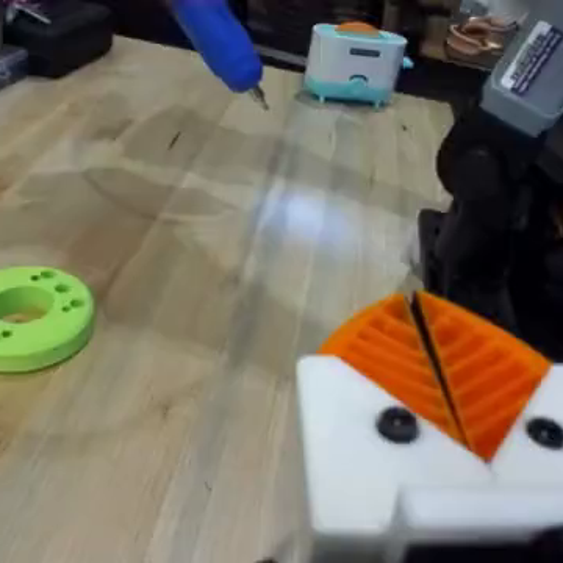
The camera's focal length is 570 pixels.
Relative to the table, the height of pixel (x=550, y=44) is 205 mm.
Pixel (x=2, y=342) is 19 mm above the table.
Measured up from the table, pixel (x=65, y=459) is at 0 mm.
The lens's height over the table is 275 mm.
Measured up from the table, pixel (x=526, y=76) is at 184 mm.
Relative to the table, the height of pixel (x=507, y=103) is 165 mm.
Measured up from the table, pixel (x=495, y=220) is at 79 mm.
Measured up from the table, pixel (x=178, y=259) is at 0 mm.
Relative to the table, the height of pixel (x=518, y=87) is 176 mm.
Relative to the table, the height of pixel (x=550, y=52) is 201 mm.
